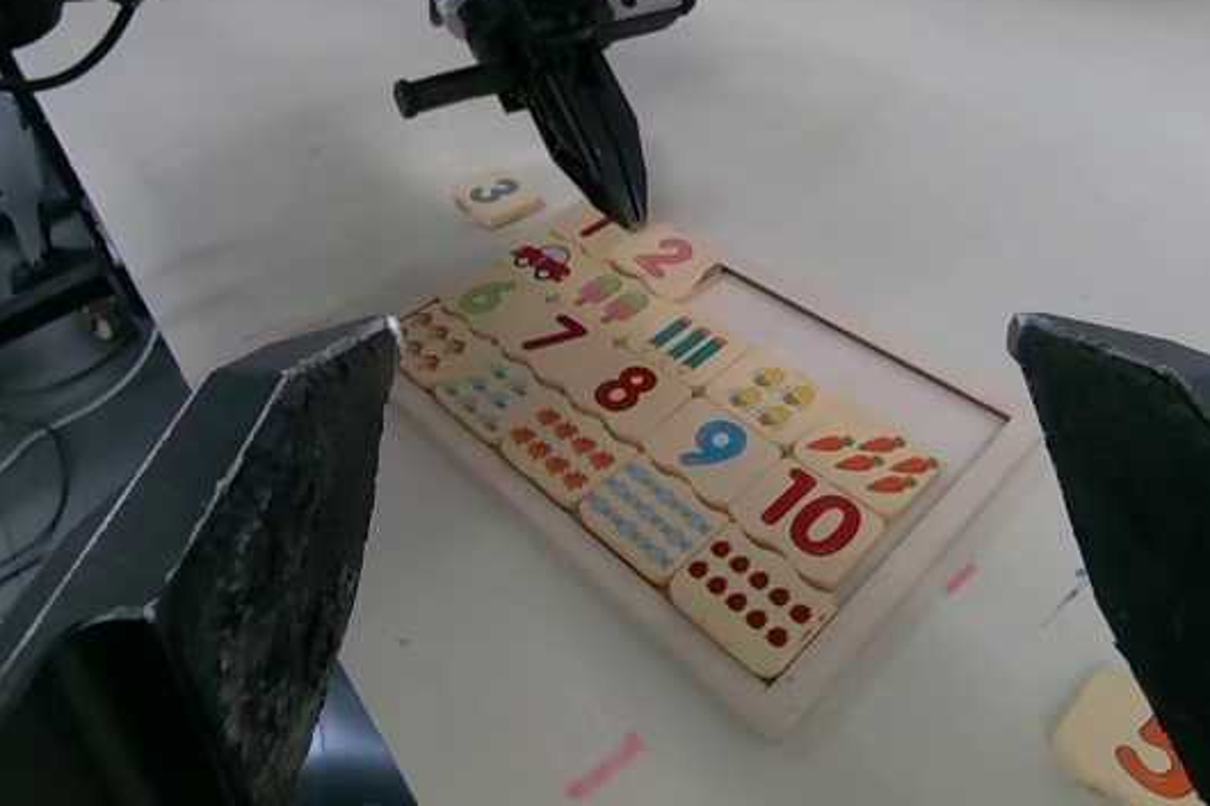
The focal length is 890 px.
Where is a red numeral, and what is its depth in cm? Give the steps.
Position in the image: (622, 391)
Edge pixels: (603, 407), (648, 367)
Size in pixels = √((648 − 603)² + (407 − 367)²) = 60 px
Physical size ≈ 2.0 cm
Distance = focal length × physical size / size in pixels = 890 × 2.0 / 60 = 29.7 cm
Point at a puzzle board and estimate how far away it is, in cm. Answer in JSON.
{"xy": [763, 505], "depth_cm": 24.2}
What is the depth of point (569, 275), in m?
0.332
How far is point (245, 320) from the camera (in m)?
0.337
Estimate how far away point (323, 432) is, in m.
0.080
